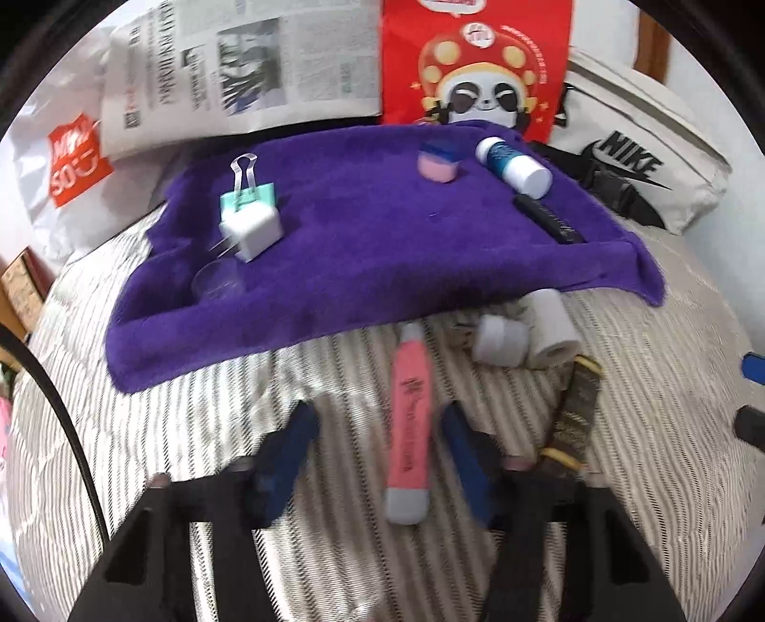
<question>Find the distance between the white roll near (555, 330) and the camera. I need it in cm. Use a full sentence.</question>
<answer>Looking through the camera, the white roll near (555, 330) is about 11.8 cm away.</answer>
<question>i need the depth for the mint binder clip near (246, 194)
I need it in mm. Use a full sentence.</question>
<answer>The mint binder clip near (246, 194) is at a depth of 189 mm.</answer>
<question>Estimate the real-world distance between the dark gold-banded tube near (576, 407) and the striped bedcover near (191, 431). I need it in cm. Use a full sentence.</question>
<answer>Between the dark gold-banded tube near (576, 407) and the striped bedcover near (191, 431), the distance is 18.5 cm.</answer>
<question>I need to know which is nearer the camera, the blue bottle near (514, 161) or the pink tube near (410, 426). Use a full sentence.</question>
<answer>From the camera's viewpoint, the closer of the blue bottle near (514, 161) and the pink tube near (410, 426) is the pink tube.</answer>
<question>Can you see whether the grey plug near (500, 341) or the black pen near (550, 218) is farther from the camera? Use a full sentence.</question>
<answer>Out of the grey plug near (500, 341) and the black pen near (550, 218), the one further from the camera is the black pen.</answer>
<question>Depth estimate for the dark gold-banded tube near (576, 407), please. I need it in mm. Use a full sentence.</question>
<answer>Along the camera's viewing axis, the dark gold-banded tube near (576, 407) is 113 mm out.</answer>
